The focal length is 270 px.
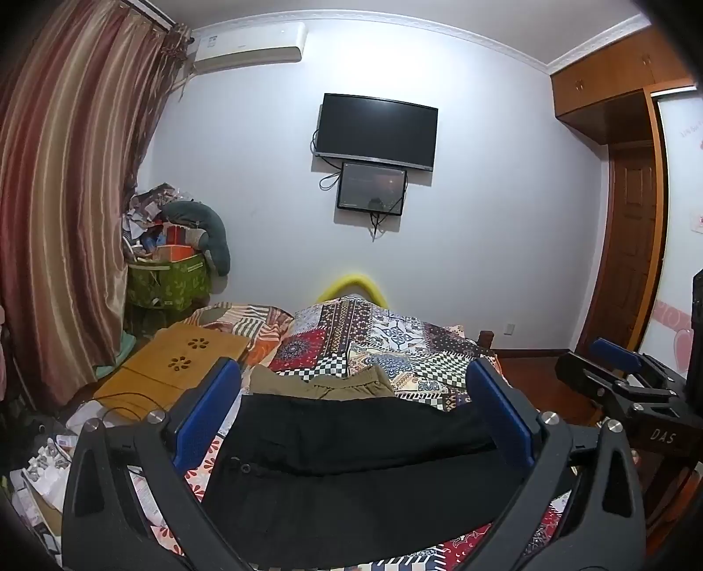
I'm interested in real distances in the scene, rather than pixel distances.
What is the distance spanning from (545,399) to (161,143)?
332.6cm

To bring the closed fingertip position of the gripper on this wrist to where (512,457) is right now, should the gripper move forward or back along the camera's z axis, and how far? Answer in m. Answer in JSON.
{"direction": "back", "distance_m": 0.061}

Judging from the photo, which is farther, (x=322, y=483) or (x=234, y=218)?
(x=234, y=218)

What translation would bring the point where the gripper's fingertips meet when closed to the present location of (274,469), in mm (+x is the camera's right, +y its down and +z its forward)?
(-124, 259, 211)

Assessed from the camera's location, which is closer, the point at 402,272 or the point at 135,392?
the point at 135,392

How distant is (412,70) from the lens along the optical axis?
4.458ft

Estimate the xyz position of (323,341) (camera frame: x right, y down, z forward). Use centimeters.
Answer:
(-9.3, 17.8, 82.8)

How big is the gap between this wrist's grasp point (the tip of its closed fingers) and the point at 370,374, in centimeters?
50.5

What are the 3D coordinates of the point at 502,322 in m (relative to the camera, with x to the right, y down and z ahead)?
(1.145, 0.289, 1.835)

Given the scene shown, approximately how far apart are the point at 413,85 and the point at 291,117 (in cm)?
82.6

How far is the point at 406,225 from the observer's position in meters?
1.653

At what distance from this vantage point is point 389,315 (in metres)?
0.998

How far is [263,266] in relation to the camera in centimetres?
172.5

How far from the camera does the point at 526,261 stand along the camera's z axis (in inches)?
66.86

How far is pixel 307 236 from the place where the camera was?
1678 mm

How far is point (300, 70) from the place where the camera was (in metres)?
1.375

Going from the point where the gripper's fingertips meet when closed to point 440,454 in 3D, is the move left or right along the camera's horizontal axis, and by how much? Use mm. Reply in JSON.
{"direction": "right", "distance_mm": 148}

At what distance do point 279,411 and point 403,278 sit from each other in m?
1.382

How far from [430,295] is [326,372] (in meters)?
1.255

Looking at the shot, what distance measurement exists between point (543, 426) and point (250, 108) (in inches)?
78.92

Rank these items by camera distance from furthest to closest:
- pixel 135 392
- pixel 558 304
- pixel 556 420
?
1. pixel 558 304
2. pixel 135 392
3. pixel 556 420

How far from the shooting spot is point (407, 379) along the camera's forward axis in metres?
0.608

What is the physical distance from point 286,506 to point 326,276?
1.521 meters

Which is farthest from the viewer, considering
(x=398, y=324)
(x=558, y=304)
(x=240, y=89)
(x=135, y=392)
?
(x=558, y=304)

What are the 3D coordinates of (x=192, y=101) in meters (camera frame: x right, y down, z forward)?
(-1.209, -1.371, 1.406)

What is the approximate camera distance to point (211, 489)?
0.265 meters

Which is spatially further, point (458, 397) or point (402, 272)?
point (402, 272)
